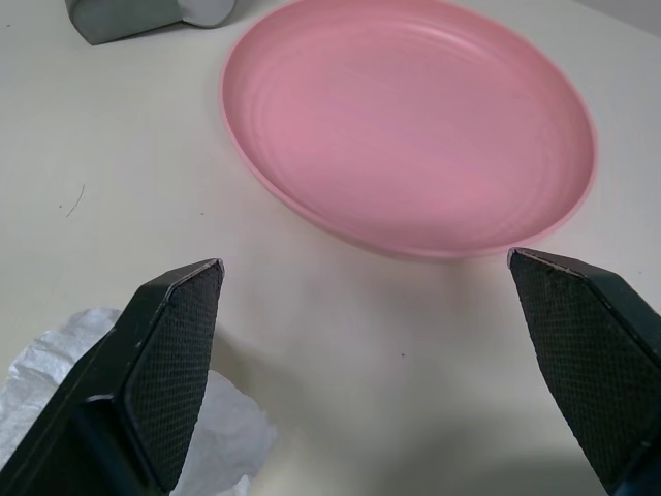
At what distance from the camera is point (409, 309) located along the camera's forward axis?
0.174m

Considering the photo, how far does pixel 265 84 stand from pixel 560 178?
0.167 meters

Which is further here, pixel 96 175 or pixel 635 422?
pixel 96 175

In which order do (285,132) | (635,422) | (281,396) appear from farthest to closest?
(285,132)
(281,396)
(635,422)

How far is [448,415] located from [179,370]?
0.113 metres

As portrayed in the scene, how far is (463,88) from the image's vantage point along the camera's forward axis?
0.257 metres

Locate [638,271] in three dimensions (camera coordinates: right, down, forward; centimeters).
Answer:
(15.7, 1.1, 20.3)

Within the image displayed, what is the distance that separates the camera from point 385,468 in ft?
0.461

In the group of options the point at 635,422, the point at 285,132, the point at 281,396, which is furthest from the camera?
the point at 285,132

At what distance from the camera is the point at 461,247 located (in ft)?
0.610

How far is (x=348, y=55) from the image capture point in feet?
0.831

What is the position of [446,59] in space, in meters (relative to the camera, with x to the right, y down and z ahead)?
(0.077, -0.122, 0.261)

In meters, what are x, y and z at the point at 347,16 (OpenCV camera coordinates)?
(0.013, -0.145, 0.252)

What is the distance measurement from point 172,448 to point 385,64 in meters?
0.250

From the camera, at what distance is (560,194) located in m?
0.207

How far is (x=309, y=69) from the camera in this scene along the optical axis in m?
0.241

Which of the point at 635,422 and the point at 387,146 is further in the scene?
the point at 387,146

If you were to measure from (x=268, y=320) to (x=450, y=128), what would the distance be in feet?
0.515

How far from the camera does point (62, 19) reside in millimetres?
249

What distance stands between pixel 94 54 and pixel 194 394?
0.238 meters

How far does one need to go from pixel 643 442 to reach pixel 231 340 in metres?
0.129

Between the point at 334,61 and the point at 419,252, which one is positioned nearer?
the point at 419,252

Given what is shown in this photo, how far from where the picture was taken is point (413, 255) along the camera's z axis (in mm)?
172
